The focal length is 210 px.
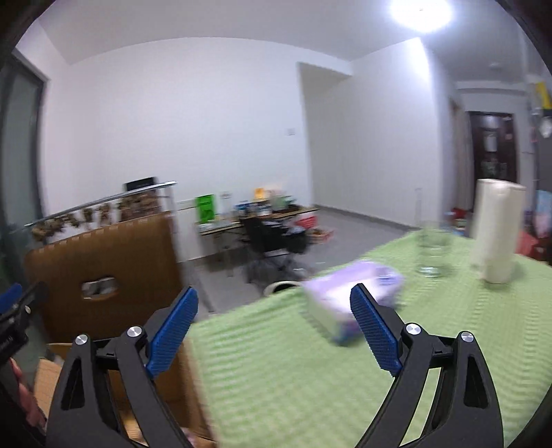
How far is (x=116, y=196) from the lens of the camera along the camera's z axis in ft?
4.054

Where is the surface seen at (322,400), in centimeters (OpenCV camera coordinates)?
(5.3, 19.0, 17.3)

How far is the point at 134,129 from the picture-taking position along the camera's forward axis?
158.4 centimetres

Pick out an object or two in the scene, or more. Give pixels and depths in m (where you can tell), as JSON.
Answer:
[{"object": "purple tissue pack", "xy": [345, 300]}, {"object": "clear glass", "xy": [432, 248]}, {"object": "upright paper-towel roll", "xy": [497, 231]}, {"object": "green tablecloth", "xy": [310, 379], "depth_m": 0.207}]

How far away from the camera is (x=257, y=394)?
7.53 inches

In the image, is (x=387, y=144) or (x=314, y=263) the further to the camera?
(x=387, y=144)

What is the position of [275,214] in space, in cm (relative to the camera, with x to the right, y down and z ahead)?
(1.0, -13.4, 203.2)

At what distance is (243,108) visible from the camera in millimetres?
2063

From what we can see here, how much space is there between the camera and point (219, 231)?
6.876 feet

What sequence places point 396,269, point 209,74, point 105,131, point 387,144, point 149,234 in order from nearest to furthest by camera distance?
1. point 149,234
2. point 396,269
3. point 105,131
4. point 209,74
5. point 387,144

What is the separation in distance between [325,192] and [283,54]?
100.24 inches

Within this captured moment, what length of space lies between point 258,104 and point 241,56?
70.0 cm

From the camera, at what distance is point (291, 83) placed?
2246mm

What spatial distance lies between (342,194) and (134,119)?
10.679ft

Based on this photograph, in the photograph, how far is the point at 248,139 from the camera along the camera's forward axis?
85.99 inches

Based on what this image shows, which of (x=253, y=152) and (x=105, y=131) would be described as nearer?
(x=105, y=131)

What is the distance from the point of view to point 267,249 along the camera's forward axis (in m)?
1.545

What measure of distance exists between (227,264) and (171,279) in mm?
1898
